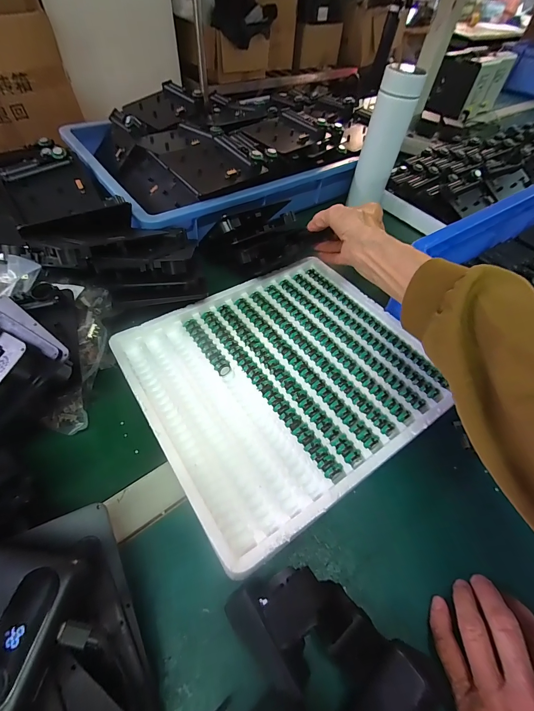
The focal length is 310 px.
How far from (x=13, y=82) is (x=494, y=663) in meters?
2.010

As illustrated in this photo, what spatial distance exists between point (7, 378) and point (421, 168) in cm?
79.2

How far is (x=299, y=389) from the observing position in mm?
342

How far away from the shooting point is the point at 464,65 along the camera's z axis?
961 mm

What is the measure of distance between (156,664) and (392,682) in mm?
165

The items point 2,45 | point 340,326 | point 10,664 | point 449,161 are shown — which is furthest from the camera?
point 2,45

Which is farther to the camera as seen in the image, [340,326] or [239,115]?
[239,115]

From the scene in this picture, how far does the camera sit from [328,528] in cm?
28.5

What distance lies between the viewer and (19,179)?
48.1 centimetres

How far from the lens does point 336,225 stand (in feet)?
1.210

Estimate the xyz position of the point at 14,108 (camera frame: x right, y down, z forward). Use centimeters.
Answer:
(-103.3, -101.3, 127.8)

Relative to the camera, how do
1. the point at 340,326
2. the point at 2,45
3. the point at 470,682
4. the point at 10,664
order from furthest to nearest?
the point at 2,45 → the point at 340,326 → the point at 470,682 → the point at 10,664

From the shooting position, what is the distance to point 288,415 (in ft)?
1.049

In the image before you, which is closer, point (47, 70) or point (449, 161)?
point (449, 161)

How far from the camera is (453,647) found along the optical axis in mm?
231

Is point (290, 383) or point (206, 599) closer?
point (206, 599)

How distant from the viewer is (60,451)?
300 millimetres

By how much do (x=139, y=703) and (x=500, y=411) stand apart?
312mm

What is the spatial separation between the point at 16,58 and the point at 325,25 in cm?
186.1

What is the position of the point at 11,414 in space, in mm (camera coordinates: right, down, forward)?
(-202, 46, 246)

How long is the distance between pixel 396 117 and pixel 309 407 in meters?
0.511

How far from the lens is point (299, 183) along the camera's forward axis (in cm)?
56.1

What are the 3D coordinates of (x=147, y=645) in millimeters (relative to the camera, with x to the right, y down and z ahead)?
(-89, 218, 235)
